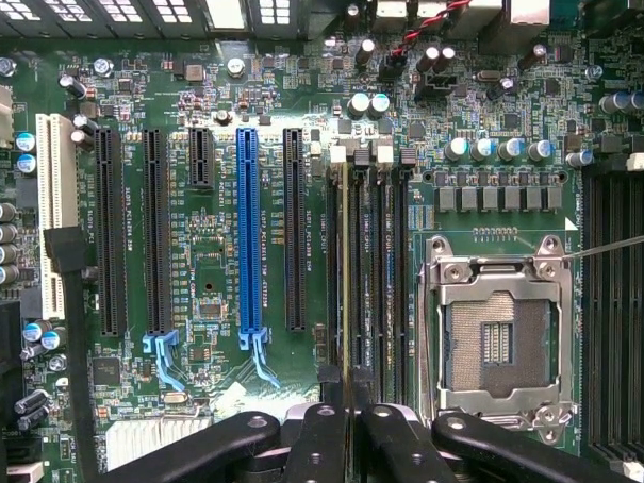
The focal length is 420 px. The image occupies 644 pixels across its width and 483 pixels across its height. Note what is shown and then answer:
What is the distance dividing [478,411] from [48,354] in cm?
19.9

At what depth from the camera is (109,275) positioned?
0.182 metres

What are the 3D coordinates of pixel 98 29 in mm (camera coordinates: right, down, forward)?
(-96, -91, 178)

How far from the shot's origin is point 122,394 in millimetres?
187

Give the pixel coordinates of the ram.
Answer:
(345, 268)

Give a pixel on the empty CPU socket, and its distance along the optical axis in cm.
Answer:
(500,344), 19.9 cm

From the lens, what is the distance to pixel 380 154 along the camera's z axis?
0.177m

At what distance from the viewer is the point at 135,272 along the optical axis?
0.187 meters

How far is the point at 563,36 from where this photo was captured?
0.670 ft

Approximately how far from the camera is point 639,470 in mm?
188

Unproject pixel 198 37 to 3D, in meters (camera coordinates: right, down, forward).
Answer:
(-0.056, -0.092, 0.189)

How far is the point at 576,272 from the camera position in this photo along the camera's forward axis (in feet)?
0.671

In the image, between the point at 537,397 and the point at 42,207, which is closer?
the point at 42,207

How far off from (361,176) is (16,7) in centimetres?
15.1

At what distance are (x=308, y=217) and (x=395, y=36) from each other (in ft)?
0.305

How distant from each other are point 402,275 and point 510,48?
0.376 ft

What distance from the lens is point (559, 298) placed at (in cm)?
19.9
